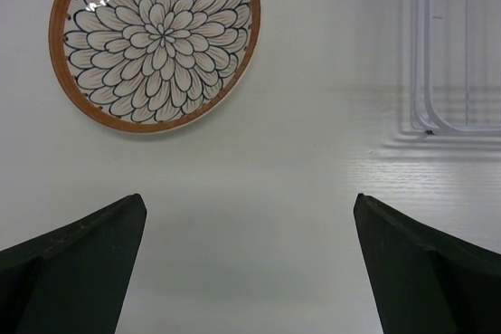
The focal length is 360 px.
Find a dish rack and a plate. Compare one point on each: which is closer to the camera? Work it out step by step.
Dish rack: pixel (480, 50), depth ≈ 30.8 cm
Plate: pixel (155, 23), depth ≈ 34.6 cm
Comparison: 30.8 < 34.6
Closer to the camera: dish rack
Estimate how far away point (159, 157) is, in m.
0.341
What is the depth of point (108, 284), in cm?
11.4
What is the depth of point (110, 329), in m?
0.116
